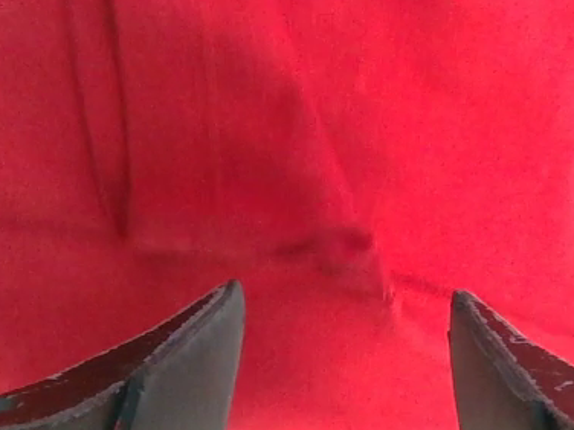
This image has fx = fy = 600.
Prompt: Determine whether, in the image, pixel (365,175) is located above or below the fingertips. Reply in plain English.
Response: In the image, pixel (365,175) is above the fingertips.

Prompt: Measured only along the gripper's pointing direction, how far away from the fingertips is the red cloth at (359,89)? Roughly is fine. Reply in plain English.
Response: The red cloth at (359,89) lies ahead of the gripper tips, along the gripper axis, by 8 cm.

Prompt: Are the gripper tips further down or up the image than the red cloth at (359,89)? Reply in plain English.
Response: In the image, the gripper tips appear further down.

